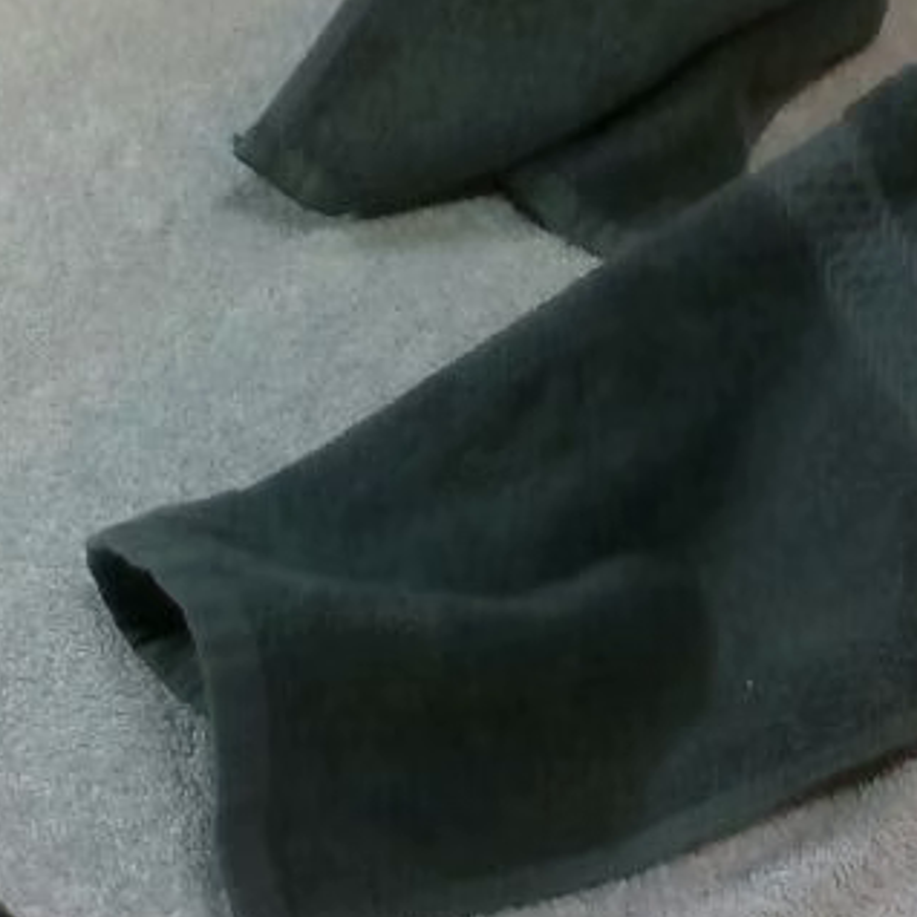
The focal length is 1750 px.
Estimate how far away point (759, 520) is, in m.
0.457
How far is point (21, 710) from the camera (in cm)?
43.6
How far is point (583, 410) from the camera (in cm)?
44.9
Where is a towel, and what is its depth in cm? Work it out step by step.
Position in the image: (713, 540)
Edge pixels: (527, 318), (800, 793)
Apparent size = sqrt((800 - 527)**2 + (793 - 318)**2) = 548 px
True size ~ 13.8 cm
Distance = focal length * true size / apparent size = 1750 * 13.8 / 548 = 44.1 cm
